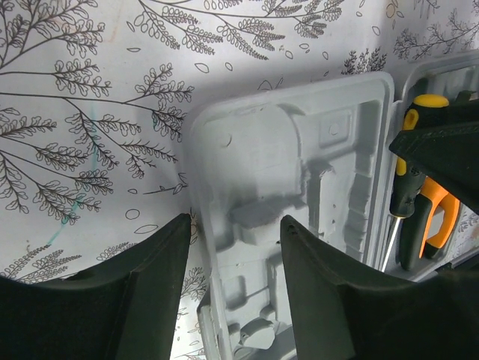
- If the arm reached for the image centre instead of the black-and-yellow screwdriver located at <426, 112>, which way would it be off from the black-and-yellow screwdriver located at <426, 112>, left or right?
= left
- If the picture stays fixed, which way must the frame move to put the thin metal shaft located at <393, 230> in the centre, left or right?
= right
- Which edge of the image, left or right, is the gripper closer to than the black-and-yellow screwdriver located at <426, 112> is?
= left
